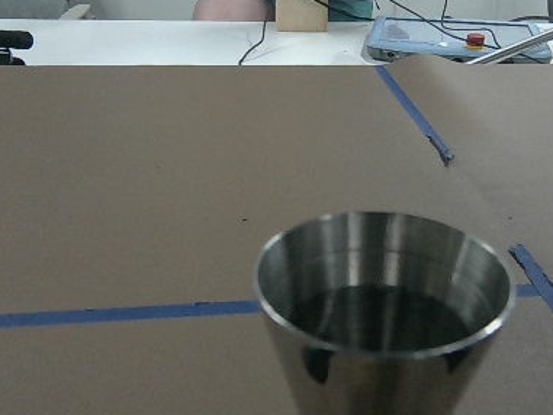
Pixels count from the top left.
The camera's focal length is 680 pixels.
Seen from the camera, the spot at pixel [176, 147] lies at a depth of forty-eight centimetres.
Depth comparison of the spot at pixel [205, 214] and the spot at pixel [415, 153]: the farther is the spot at pixel [415, 153].
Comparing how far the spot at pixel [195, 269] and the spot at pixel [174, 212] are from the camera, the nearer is the spot at pixel [195, 269].
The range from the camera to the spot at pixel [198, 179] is forty-four centimetres.
